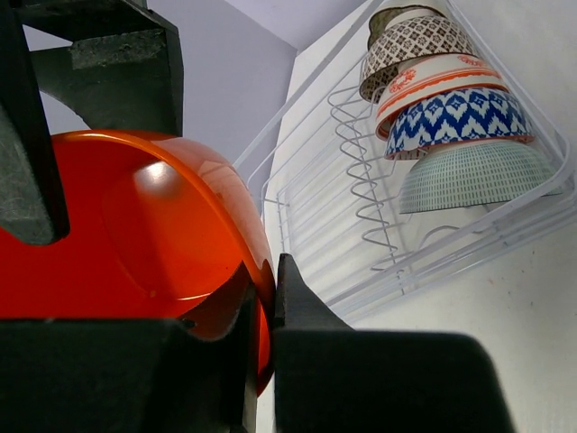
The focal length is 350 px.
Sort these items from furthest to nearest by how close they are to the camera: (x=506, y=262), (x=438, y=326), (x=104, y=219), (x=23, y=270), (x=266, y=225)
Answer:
(x=266, y=225), (x=438, y=326), (x=506, y=262), (x=104, y=219), (x=23, y=270)

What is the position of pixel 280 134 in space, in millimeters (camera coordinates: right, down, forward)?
(-13, -178, 752)

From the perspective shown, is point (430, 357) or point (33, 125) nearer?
point (430, 357)

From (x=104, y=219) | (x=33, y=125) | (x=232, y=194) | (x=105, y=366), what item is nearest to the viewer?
(x=105, y=366)

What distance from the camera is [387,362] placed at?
31 millimetres

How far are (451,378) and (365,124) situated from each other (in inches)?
20.97

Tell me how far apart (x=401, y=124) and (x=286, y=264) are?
206mm

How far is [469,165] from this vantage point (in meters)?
0.23

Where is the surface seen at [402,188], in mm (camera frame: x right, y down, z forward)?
(94, -24, 287)

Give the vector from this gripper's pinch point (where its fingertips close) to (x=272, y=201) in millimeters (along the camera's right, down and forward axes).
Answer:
(-21, -50, 522)

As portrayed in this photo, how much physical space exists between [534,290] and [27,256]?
34.6 cm

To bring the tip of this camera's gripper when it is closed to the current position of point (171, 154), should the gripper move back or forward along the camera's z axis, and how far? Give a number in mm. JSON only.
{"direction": "back", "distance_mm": 42}

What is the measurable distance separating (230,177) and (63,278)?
9.2 cm

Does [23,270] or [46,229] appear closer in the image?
[46,229]

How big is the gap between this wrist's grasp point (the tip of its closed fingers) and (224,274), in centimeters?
3.5

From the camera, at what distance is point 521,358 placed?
0.28 metres

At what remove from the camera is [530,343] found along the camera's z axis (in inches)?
10.99

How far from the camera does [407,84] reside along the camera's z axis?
0.947ft

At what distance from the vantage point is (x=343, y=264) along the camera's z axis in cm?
47.9

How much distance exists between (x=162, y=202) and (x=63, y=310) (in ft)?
0.21

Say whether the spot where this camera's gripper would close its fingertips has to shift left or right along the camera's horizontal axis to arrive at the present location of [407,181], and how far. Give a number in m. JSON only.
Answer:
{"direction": "right", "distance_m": 0.102}

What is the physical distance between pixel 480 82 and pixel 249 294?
0.26 meters

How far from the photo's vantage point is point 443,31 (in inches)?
12.01

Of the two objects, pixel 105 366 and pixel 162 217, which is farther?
pixel 162 217

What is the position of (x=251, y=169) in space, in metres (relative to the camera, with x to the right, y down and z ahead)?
(-0.072, -0.102, 0.725)

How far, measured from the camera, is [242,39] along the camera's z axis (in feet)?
2.44

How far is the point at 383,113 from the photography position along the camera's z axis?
1.009 feet
